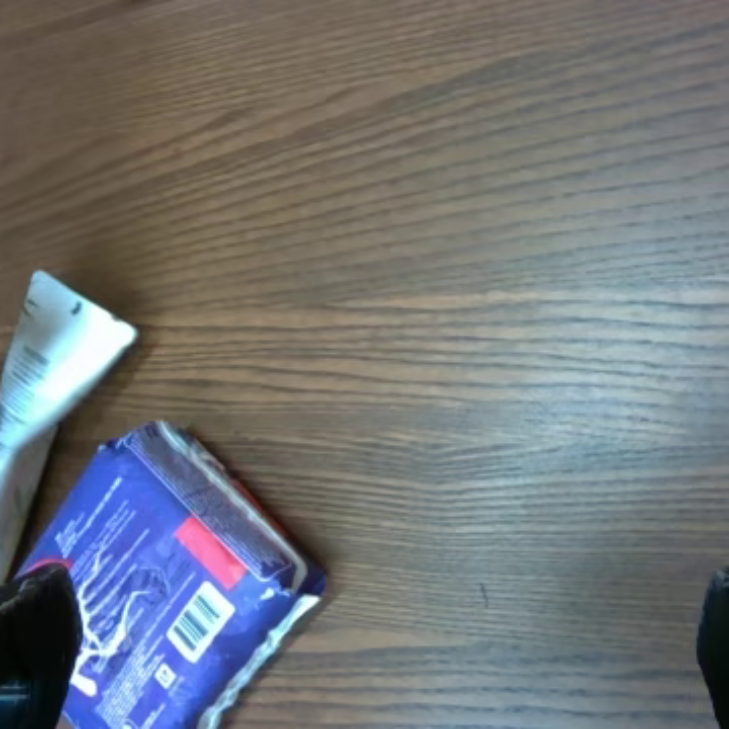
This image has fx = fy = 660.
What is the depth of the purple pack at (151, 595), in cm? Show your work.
True span ≈ 12.3 cm
Endpoints: (55, 517), (250, 676)
Apparent span = √((250 - 55)² + (676 - 517)²) = 252 px
Depth = focal length × true span / apparent span = 660 × 12.3 / 252 = 32.2 cm
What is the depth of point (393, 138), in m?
0.35
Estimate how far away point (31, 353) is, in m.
0.36
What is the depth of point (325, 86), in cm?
36.6
